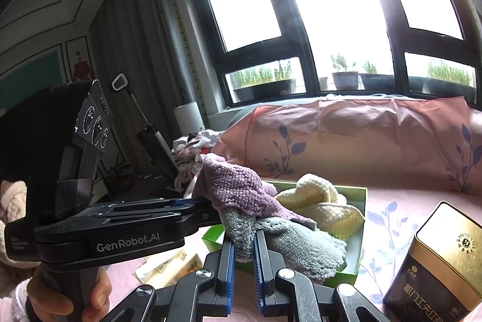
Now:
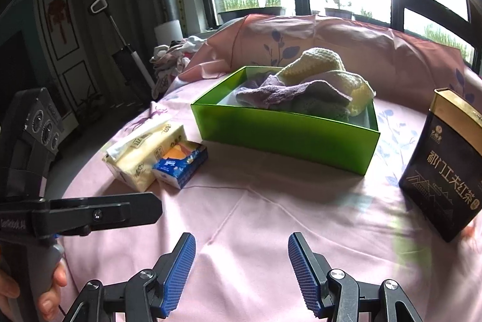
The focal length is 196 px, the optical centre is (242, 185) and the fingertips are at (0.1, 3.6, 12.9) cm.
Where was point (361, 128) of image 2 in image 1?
[340, 273]
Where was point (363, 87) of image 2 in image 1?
[353, 216]
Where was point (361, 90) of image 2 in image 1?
[350, 220]
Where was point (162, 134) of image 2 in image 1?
[180, 262]
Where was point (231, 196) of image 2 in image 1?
[234, 319]
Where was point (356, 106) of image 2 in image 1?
[343, 236]
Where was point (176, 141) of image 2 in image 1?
[192, 266]
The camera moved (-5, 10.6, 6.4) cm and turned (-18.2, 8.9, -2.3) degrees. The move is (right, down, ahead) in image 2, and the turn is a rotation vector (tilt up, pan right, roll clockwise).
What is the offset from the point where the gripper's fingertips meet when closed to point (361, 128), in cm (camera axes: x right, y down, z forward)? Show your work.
Same point in image 1: (340, 273)
Lens distortion: too large to triangulate
Depth ≈ 18.3 cm
Right of the camera ≈ 13.2 cm
Down from the camera ≈ -6.3 cm
Offset = (right, down, depth) - fingertips = (13.2, -6.3, 18.3) - (0.1, 3.6, 12.9) = (13.1, -9.9, 5.4) cm
Between the fingers? no
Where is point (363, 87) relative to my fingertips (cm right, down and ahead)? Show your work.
Same point in image 1: (353, 216)
Lens distortion: too large to triangulate
Depth ≈ 21.5 cm
Right of the camera ≈ 17.3 cm
Down from the camera ≈ -14.0 cm
Offset = (right, down, depth) - fingertips = (17.3, -14.0, 21.5) - (0.1, 3.6, 12.9) = (17.2, -17.6, 8.6) cm
Between the fingers? no
